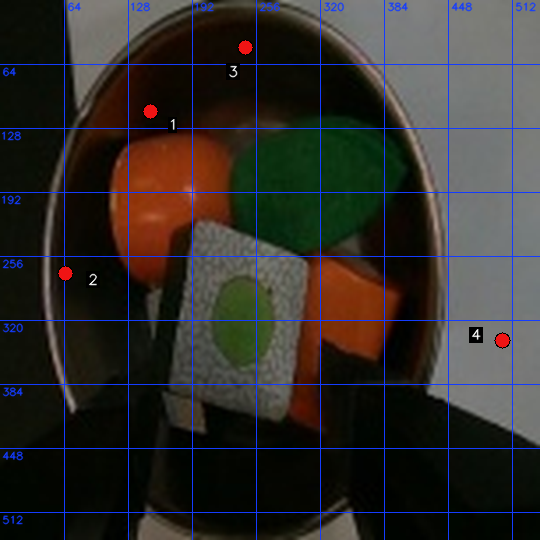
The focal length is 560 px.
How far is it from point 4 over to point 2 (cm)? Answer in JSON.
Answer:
{"estimate_cm": 15.5}
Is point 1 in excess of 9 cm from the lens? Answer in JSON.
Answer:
{"estimate": true}
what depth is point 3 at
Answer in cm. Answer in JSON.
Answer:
{"estimate_cm": 17.7}
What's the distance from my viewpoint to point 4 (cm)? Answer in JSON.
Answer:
{"estimate_cm": 20.6}
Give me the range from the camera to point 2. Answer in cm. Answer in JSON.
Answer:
{"estimate_cm": 18.5}
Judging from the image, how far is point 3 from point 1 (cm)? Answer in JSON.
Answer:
{"estimate_cm": 3.7}
